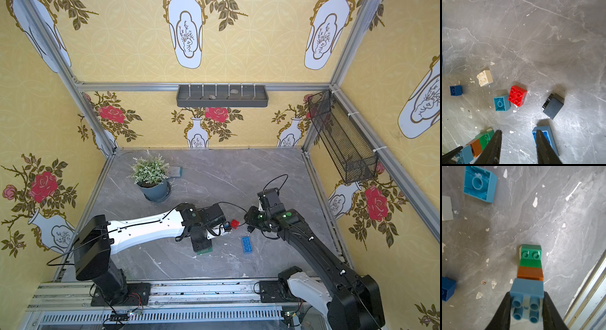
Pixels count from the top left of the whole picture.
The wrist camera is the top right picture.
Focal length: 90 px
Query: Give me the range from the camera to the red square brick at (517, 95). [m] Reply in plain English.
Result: Measured from the camera, the red square brick at (517, 95) is 0.193 meters away.
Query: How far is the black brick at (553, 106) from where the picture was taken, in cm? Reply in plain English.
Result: The distance between the lens and the black brick at (553, 106) is 15.4 centimeters.
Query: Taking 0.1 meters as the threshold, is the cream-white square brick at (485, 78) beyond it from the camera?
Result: Yes.
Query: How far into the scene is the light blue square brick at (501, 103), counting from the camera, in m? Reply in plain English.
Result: The light blue square brick at (501, 103) has a depth from the camera of 0.210 meters.
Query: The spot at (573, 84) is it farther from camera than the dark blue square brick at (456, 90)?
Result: No.
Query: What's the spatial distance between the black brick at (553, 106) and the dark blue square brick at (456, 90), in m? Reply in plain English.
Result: Going straight from the black brick at (553, 106) to the dark blue square brick at (456, 90) covers 0.301 meters.
